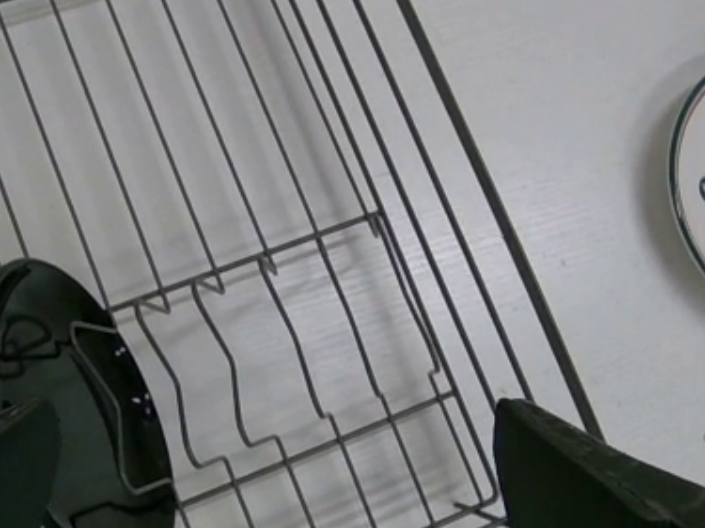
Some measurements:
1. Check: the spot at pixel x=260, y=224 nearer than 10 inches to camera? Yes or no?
No.
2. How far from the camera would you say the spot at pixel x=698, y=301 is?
18.7 inches.
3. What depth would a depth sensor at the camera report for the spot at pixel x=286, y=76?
18.1 inches.
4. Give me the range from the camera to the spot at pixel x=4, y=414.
4.9 inches.
